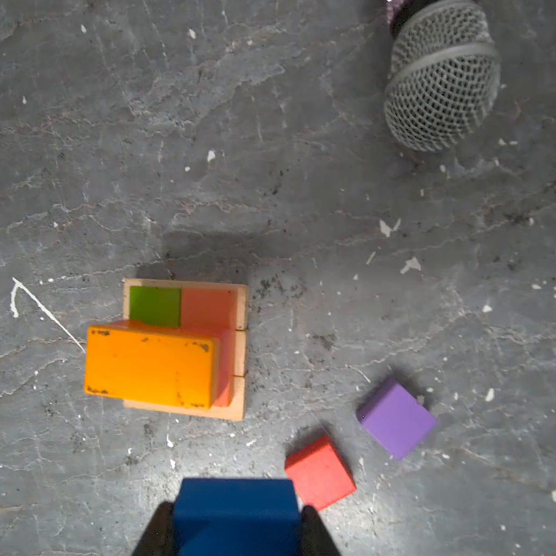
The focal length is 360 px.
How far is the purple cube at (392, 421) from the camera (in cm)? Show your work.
Real size ≈ 2.9 cm
Endpoints: (375, 438), (415, 399)
Size in pixels = √((415 − 375)² + (438 − 399)²) = 56 px
Depth = focal length × real size ÷ size in pixels = 360 × 2.9 ÷ 56 = 18.6 cm
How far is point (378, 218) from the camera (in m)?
0.21
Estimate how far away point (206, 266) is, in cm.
22.4
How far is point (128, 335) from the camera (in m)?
0.16
